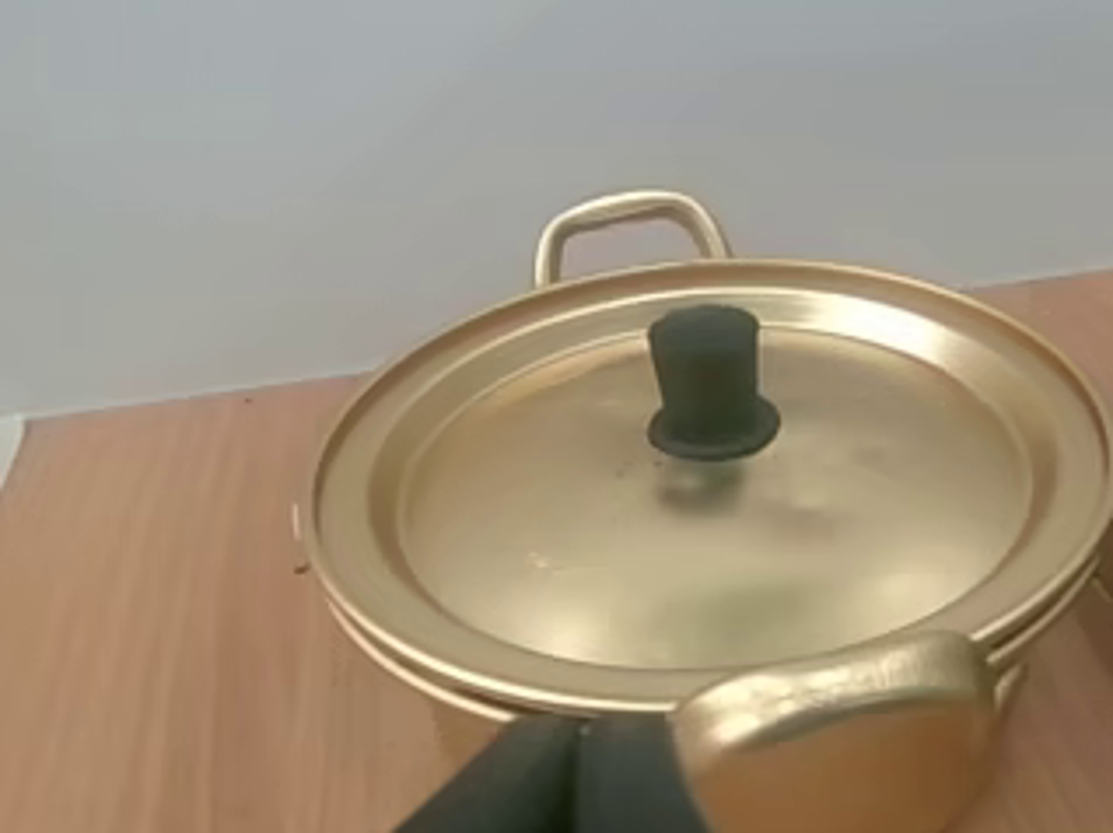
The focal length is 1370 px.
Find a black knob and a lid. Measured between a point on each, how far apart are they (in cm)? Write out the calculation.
Black knob: pixel (715, 418), depth ≈ 28.1 cm
Lid: pixel (638, 488), depth ≈ 27.7 cm
Offset across the image ≈ 2.1 cm
Depth offset = 28.1 - 27.7 = 0.4 cm
Total distance = sqrt(offset across the image^2 + depth offset^2) = sqrt(2.1^2 + 0.4^2) = 2.1 cm
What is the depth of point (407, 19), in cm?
42.9
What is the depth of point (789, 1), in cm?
45.1
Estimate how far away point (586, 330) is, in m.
0.344
